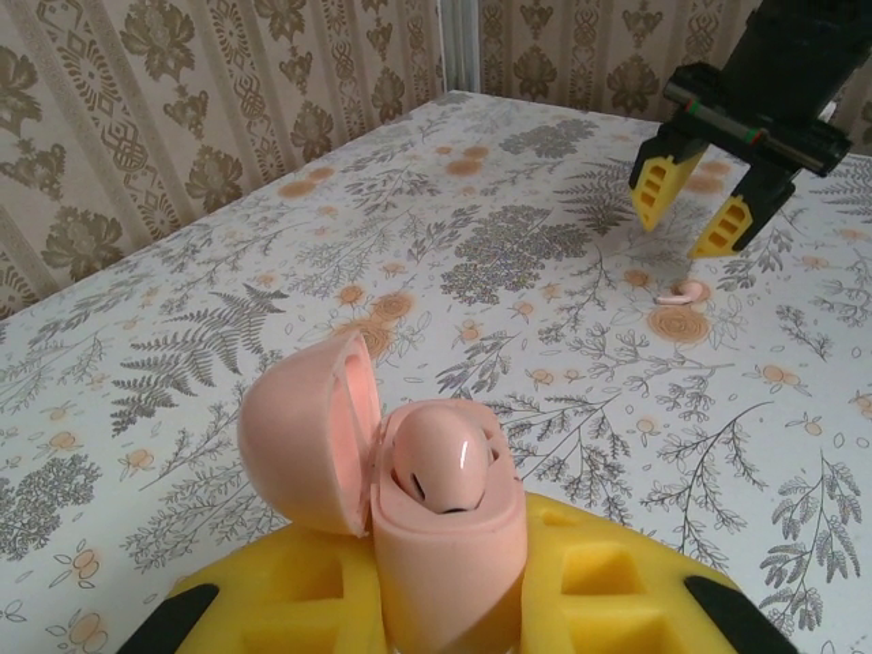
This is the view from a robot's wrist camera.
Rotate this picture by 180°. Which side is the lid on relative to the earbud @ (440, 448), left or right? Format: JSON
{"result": "right"}
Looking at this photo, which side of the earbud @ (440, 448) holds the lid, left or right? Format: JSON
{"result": "left"}
